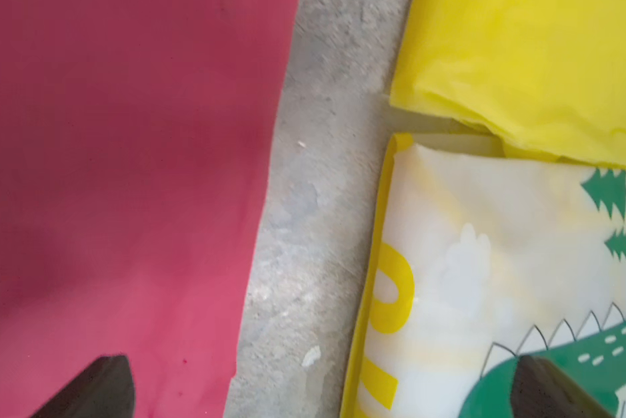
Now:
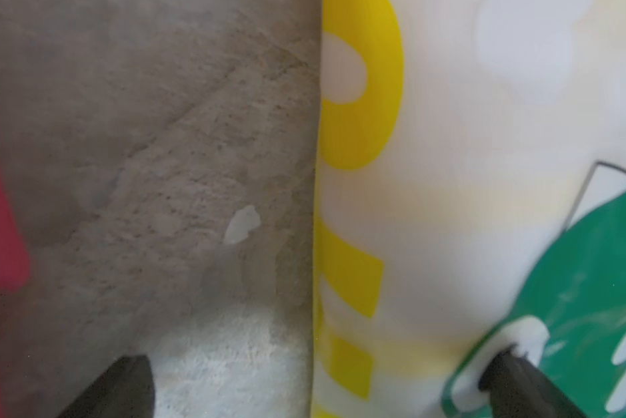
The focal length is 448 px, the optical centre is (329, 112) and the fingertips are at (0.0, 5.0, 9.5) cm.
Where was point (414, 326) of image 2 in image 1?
[410, 416]
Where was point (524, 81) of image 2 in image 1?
[457, 311]
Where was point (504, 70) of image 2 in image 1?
[448, 305]
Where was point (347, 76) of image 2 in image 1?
[389, 292]
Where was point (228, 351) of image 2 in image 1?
out of view
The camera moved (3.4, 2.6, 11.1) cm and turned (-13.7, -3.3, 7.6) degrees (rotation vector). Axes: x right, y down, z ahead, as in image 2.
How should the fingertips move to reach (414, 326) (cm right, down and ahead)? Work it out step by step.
Same point in image 1: (410, 416)
Lens distortion: small, but non-square pixels can throw off triangulation
Depth by eye ≈ 8.7 cm
Right of the camera ≈ 1.7 cm
Down from the camera ≈ 3.9 cm
Offset = (right, down, depth) - fingertips = (1.7, 3.9, 8.7) - (0.0, 5.0, 9.5) = (1.7, -1.1, -0.8) cm
Is that point where the fingertips would close? maybe
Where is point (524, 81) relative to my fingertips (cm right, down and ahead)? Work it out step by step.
Same point in image 1: (457, 311)
Lens distortion: small, but non-square pixels can throw off triangulation
Depth by eye ≈ 8.0 cm
Right of the camera = (x - centre x) · depth / focal length = (524 - 329) · 8.0 / 448 = 3.5 cm
Down from the camera = (y - centre y) · depth / focal length = (81 - 112) · 8.0 / 448 = -0.6 cm
Offset = (right, down, depth) - fingertips = (3.5, -0.6, 8.0) - (0.0, 5.0, 9.5) = (3.5, -5.6, -1.5) cm
Is that point where the fingertips would close? no
